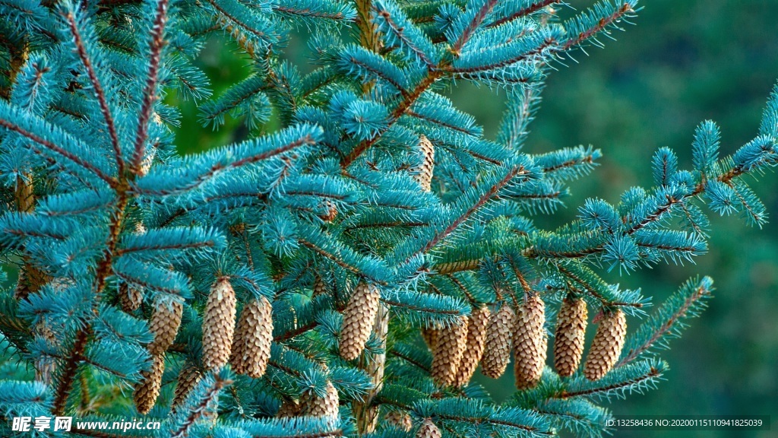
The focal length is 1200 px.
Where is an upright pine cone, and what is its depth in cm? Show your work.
Position in the image: (529, 343)
Opposite edges: (526, 388), (532, 294)
Size in the image = sqrt((532 - 526)**2 + (388 - 294)**2) = 94 px
Actual size ~ 9.0 cm
Distance = focal length * actual size / size in the image = 1200 * 9.0 / 94 = 114.9 cm
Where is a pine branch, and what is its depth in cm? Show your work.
Position in the image: (97, 89)
Opposite edges: (67, 11), (124, 169)
Size in the image = sqrt((124 - 67)**2 + (169 - 11)**2) = 168 px
Actual size ~ 13.0 cm
Distance = focal length * actual size / size in the image = 1200 * 13.0 / 168 = 92.9 cm
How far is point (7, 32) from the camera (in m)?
1.145
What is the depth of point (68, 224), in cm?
95.4
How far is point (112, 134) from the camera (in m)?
0.929
